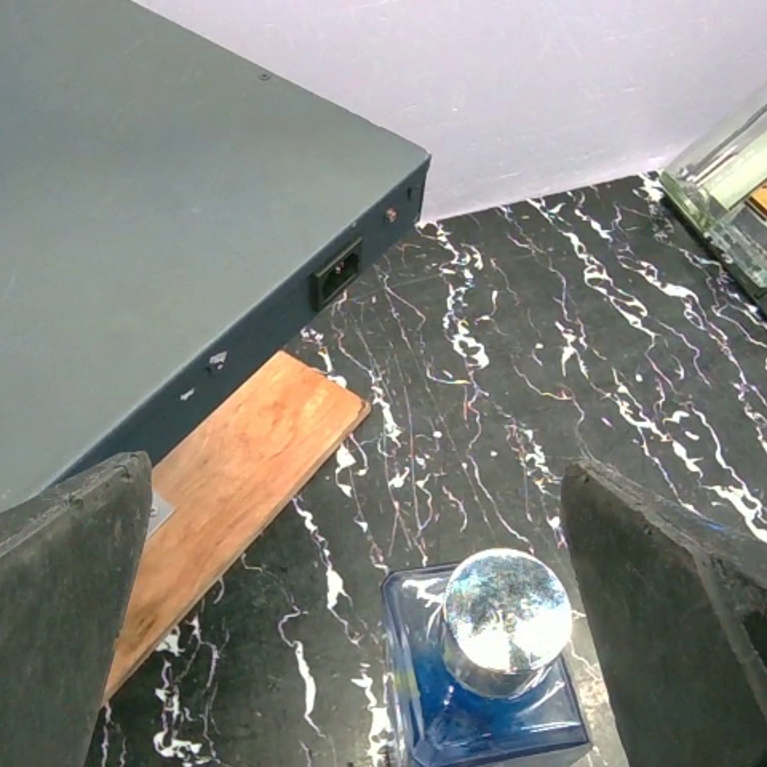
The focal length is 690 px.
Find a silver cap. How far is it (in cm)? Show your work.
Pixel: (505, 603)
Edges: (507, 550), (507, 697)
Apparent span = 697 − 550 = 147 px
True span ≈ 3.8 cm
Depth = focal length × true span ÷ apparent span = 690 × 3.8 ÷ 147 = 17.8 cm
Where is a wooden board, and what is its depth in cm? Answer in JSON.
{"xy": [234, 472], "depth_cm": 55.0}
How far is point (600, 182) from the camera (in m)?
0.773
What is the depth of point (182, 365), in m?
0.249
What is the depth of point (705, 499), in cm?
53.5
